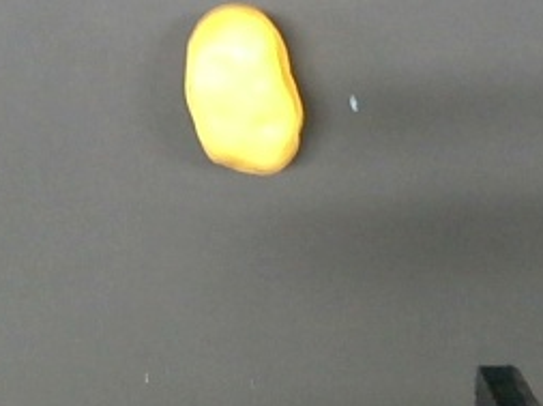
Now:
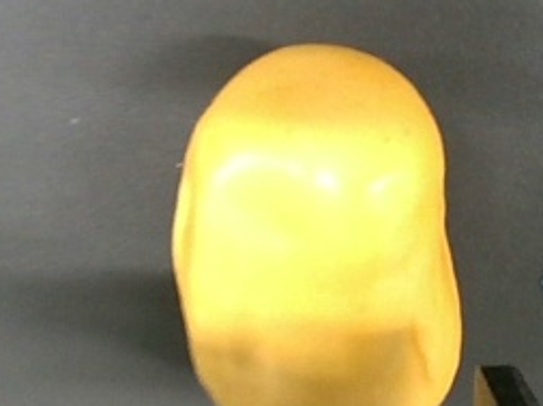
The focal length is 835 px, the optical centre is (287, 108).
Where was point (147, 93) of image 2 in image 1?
[172, 45]
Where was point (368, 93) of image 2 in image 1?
[246, 21]
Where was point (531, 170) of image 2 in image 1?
[335, 57]
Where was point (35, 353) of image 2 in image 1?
[137, 168]
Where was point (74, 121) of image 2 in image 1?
[144, 61]
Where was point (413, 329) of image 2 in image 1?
[275, 104]
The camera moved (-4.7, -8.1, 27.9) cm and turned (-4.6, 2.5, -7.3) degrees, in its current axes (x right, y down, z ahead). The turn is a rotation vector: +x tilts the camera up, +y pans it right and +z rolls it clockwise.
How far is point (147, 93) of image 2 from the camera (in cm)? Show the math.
Match in image 1: (172, 45)
Lens distortion: small
Without the rotation = (172, 45) rotated by (4.6, -2.5, 7.3) degrees = (147, -40)
Shift in y = -40 - 93 = -133 px
Pixels from centre = -40 - 108 = -148 px
Depth = (focal length * move down - pixels from centre * move ahead) / shift = (835 * (-8.1) - (-148) * 27.9) / (-133) = (-6763.5 - (-4129.2)) / (-133) = -2634.3 / (-133) = 19.8 cm
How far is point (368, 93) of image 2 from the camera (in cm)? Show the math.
Match in image 1: (246, 21)
Lens distortion: small
Without the rotation = (246, 21) rotated by (4.6, -2.5, 7.3) degrees = (225, -55)
Shift in y = -55 - 93 = -148 px
Pixels from centre = -55 - 108 = -163 px
Depth = (focal length * move down - pixels from centre * move ahead) / shift = (835 * (-8.1) - (-163) * 27.9) / (-148) = (-6763.5 - (-4547.7)) / (-148) = -2215.8 / (-148) = 15.0 cm
